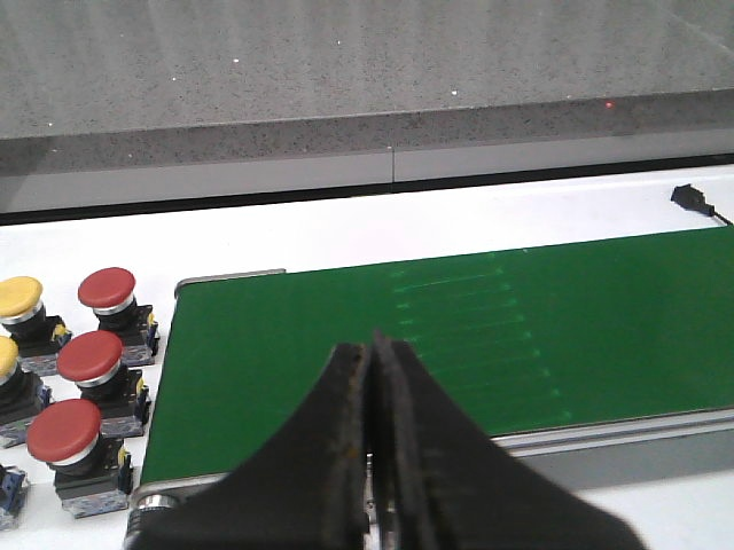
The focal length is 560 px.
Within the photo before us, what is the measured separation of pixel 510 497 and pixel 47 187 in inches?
24.00

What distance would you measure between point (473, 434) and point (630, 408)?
0.909ft

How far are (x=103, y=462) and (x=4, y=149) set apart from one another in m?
0.343

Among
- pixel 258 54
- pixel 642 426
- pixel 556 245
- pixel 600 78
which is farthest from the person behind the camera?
pixel 258 54

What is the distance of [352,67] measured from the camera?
0.618 metres

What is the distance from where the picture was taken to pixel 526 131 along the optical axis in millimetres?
564

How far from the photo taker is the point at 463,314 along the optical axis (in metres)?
0.372

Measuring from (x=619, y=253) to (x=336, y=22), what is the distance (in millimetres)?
490

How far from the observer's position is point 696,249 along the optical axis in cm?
41.3

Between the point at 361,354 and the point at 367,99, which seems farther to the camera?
the point at 367,99

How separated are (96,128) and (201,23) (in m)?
0.285

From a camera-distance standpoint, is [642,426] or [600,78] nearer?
[642,426]

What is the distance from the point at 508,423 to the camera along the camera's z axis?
1.016 feet

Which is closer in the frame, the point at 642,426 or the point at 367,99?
the point at 642,426

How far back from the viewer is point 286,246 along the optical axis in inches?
21.21

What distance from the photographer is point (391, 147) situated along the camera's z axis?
0.566 m

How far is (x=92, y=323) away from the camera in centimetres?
47.1

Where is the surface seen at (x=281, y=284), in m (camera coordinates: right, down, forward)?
(-0.061, 0.025, 0.399)

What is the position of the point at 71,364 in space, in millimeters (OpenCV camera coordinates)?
(-180, 70, 344)

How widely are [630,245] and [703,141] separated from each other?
271 mm

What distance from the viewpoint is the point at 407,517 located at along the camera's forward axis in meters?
0.070

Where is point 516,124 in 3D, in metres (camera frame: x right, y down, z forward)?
(0.147, -0.124, 0.557)

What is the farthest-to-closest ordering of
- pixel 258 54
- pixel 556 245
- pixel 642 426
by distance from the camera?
1. pixel 258 54
2. pixel 556 245
3. pixel 642 426
